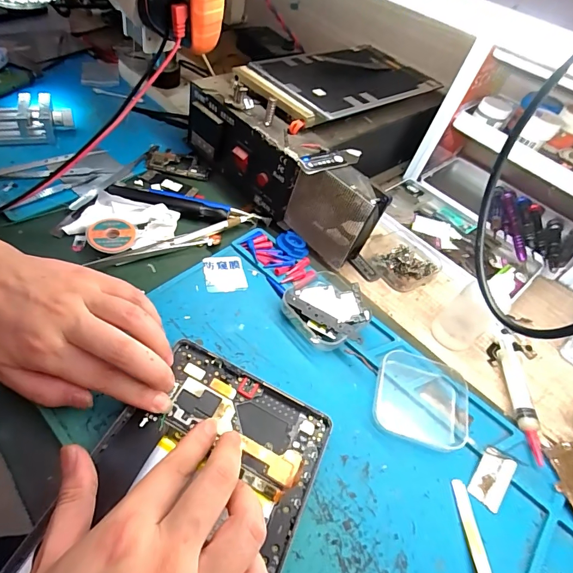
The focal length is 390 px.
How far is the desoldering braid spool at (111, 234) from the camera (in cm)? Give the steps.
Edges: (85, 236), (136, 236)
Physical size ≈ 4.7 cm
Apparent size = 136 - 85 = 51 px
Distance = focal length * physical size / apparent size = 390 * 4.7 / 51 = 35.9 cm
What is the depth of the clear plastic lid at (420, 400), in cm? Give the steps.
Edges: (420, 355), (421, 445)
Physical size ≈ 6.9 cm
Apparent size = sqrt((421 - 420)^2 + (445 - 355)^2) = 90 px
Distance = focal length * physical size / apparent size = 390 * 6.9 / 90 = 29.9 cm
